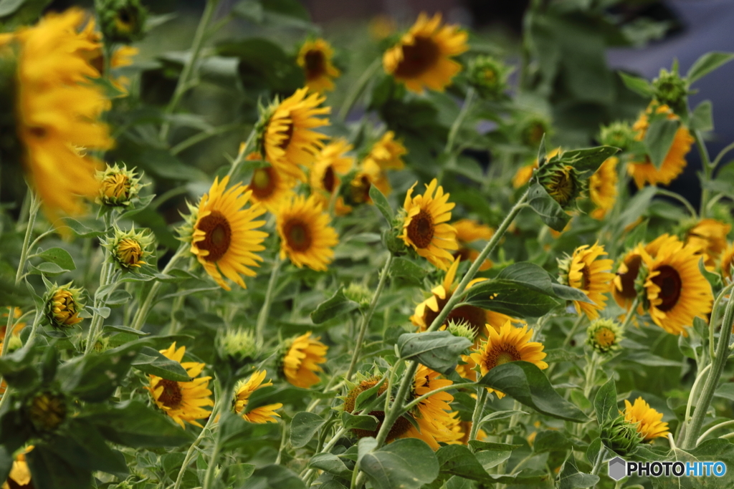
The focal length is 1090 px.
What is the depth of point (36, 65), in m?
0.834
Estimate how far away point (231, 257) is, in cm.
126.5
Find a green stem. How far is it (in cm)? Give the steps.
Pixel: (368, 317)
Opposite edges: (345, 379), (391, 253)
Size in the image = sqrt((391 - 345)^2 + (379 - 253)^2) = 134 px
Real size: about 14.8 cm
Depth = focal length * real size / size in the image = 1090 * 14.8 / 134 = 120.4 cm
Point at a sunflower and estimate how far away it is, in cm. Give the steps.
Pixel: (59, 113)
Opposite edges: (52, 14), (67, 212)
Size in the image = sqrt((67 - 52)^2 + (212 - 14)^2) = 199 px
Real size: about 15.3 cm
Depth = focal length * real size / size in the image = 1090 * 15.3 / 199 = 83.8 cm
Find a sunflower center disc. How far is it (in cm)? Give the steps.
Pixel: (215, 235)
Opposite edges: (214, 261), (216, 210)
Size in the image = sqrt((216 - 214)^2 + (261 - 210)^2) = 51 px
Real size: about 5.8 cm
Depth = focal length * real size / size in the image = 1090 * 5.8 / 51 = 124.0 cm
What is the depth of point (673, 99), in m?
1.545
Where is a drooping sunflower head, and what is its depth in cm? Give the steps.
Pixel: (226, 233)
Opposite edges: (221, 180), (229, 289)
Size in the image = sqrt((229 - 221)^2 + (289 - 180)^2) = 109 px
Real size: about 12.6 cm
Depth = focal length * real size / size in the image = 1090 * 12.6 / 109 = 126.0 cm
